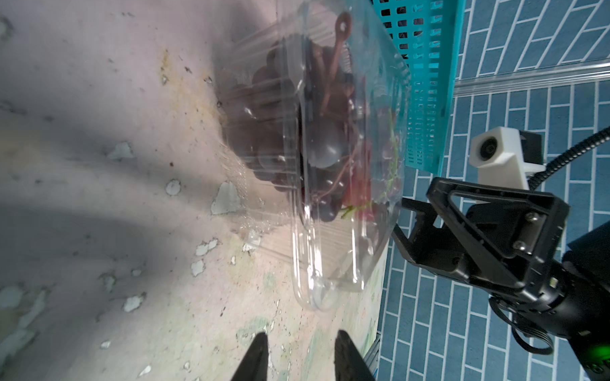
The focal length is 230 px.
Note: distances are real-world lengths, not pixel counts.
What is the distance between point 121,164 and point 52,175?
1.9 centimetres

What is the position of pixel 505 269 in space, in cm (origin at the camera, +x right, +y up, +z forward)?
(13.6, -5.0, 15.2)

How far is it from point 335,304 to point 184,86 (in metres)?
0.290

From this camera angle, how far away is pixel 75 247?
75 mm

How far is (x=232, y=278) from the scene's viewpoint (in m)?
0.136

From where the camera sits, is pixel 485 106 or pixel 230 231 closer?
pixel 230 231

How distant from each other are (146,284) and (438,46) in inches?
10.84

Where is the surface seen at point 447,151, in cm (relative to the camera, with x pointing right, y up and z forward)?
(43.4, 10.7, 70.6)

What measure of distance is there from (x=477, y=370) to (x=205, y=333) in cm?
74.0

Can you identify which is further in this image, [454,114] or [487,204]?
[454,114]

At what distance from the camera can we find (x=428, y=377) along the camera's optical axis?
58.8 cm

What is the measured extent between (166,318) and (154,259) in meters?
0.029

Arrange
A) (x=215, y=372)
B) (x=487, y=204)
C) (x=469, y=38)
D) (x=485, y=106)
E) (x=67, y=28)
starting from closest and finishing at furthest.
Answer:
1. (x=67, y=28)
2. (x=215, y=372)
3. (x=487, y=204)
4. (x=469, y=38)
5. (x=485, y=106)

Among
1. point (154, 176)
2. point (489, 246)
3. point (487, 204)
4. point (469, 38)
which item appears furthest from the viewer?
point (469, 38)

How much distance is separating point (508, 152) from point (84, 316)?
11.45 inches

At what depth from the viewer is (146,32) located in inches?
3.57

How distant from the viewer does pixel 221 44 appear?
0.120 m

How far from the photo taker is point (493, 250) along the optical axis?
0.160 metres

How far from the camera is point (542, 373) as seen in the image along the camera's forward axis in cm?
49.6

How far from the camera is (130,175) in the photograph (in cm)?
8.8

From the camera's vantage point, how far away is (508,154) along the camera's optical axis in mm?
200

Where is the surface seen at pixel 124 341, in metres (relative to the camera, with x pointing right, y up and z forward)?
(-0.074, -0.058, 0.088)

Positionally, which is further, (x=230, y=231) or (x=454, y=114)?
(x=454, y=114)
